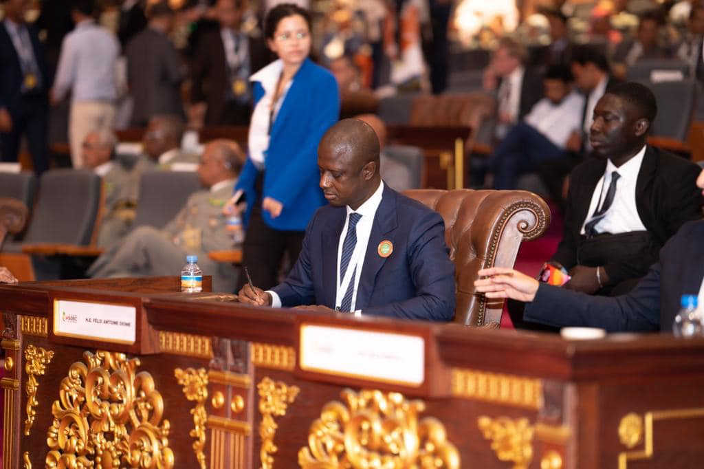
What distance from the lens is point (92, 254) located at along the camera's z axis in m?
13.1

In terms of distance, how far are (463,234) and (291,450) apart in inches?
84.6

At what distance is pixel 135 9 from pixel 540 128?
20.5 ft

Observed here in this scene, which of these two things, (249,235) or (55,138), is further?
(55,138)

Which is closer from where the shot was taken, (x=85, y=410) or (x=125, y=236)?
(x=85, y=410)

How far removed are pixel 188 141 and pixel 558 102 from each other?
3.28 metres

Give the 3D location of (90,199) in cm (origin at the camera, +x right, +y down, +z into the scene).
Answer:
(-163, -22, 1437)

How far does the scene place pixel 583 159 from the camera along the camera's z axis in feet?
50.5

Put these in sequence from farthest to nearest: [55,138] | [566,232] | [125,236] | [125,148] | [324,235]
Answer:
1. [55,138]
2. [125,148]
3. [125,236]
4. [566,232]
5. [324,235]

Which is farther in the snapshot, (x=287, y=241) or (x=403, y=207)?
(x=287, y=241)

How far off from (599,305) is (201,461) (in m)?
1.13

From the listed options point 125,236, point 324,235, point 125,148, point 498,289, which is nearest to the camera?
point 498,289

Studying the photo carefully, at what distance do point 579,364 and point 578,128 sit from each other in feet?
39.7

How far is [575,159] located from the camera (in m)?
15.4

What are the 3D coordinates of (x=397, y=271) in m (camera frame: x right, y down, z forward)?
(0.13, 0.11, 6.73)

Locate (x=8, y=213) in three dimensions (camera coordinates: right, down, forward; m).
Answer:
(-1.48, -0.09, 9.94)

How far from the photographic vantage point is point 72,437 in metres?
6.81

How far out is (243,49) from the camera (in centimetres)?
1889

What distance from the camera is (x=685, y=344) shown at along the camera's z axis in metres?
4.64

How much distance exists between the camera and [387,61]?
992 inches

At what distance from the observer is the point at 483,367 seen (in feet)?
15.5

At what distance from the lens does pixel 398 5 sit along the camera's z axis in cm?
2389

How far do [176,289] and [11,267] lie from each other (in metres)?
5.98
